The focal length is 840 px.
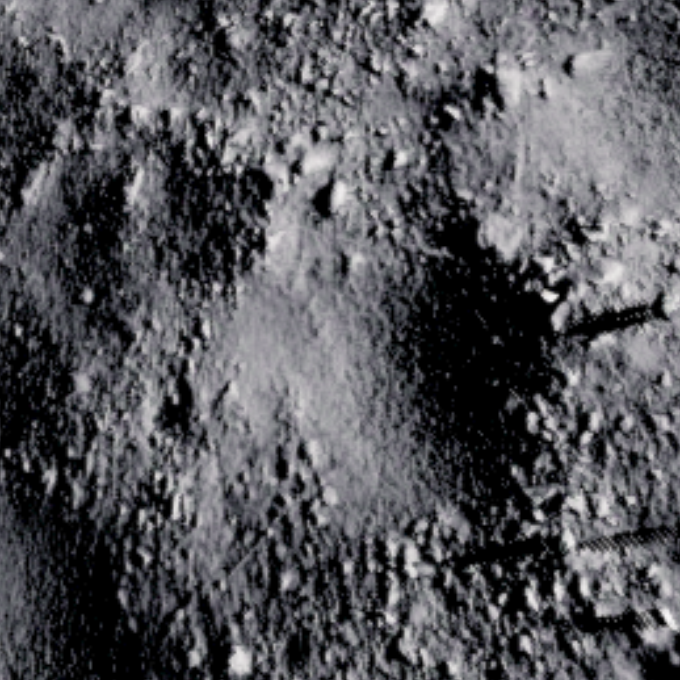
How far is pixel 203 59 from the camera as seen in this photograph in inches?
106

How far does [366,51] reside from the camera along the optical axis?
99.0 inches

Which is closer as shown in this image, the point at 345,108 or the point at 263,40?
the point at 345,108

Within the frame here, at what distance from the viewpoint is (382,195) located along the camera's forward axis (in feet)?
7.51

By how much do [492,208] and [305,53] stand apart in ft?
2.74

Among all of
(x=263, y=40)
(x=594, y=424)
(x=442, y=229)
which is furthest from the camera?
(x=263, y=40)

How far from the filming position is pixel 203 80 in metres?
2.66

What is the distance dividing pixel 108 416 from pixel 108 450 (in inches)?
3.9

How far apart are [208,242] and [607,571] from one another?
4.20 ft

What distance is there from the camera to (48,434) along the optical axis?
2.26 m

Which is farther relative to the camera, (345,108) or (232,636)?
(345,108)

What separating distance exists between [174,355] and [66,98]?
1192 millimetres

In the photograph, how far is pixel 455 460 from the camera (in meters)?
1.95

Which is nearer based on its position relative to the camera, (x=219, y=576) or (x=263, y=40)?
(x=219, y=576)

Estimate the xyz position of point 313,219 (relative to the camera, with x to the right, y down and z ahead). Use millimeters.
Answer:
(-87, -337, 2316)

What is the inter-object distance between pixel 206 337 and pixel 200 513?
1.55 feet

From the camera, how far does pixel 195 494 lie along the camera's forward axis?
2.07 m

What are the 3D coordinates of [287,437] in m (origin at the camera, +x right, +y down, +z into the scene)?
(-0.14, 0.23, 2.07)

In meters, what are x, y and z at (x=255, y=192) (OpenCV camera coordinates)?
(-0.26, -0.43, 2.41)

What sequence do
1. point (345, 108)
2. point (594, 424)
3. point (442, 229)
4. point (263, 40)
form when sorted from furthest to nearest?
point (263, 40) > point (345, 108) > point (442, 229) > point (594, 424)

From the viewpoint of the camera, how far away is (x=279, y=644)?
188 cm

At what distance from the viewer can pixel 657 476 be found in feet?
6.03

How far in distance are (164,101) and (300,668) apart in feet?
5.79
